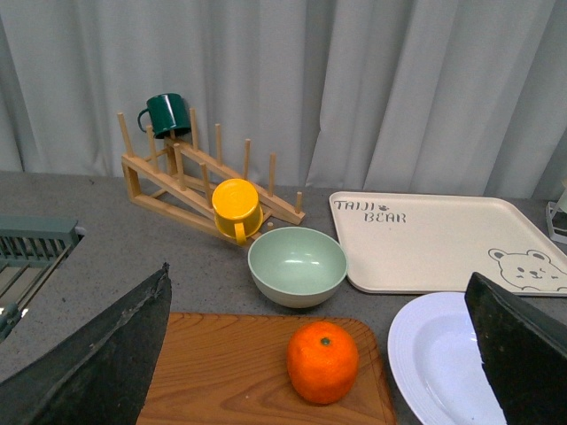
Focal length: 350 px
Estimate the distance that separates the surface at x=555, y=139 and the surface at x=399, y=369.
About 0.622 m
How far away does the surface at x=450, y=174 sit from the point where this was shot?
About 0.748 m
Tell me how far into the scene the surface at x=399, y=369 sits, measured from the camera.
About 0.383 m
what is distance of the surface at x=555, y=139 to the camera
About 0.705 m
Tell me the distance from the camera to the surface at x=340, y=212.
About 0.696 m
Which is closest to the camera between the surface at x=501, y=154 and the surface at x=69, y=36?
The surface at x=69, y=36
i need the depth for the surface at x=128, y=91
About 0.677 m
